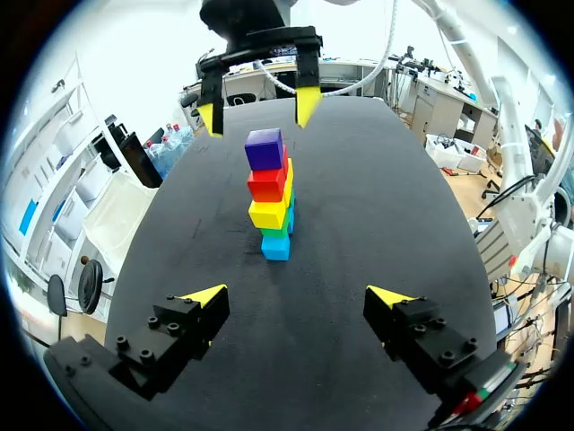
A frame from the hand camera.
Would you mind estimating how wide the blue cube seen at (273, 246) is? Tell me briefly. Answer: Probably around 35 millimeters.
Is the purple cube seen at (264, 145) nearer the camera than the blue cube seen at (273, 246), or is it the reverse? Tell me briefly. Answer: The purple cube.
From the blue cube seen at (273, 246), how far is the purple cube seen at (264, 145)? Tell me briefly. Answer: Around 124 millimeters, point to point.
